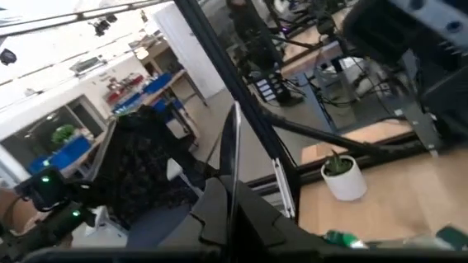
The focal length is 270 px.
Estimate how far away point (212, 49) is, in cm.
61.3
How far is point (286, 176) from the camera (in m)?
0.722
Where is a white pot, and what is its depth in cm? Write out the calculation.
Location: (347, 185)
Opposite edges: (328, 187), (360, 172)
Span in pixels = √((360 - 328)² + (187 - 172)²) = 35 px
Physical span ≈ 7.3 cm
Distance from the camera = focal length · physical span / span in pixels = 270 · 7.3 / 35 = 56.3 cm
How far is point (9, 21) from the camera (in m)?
2.709
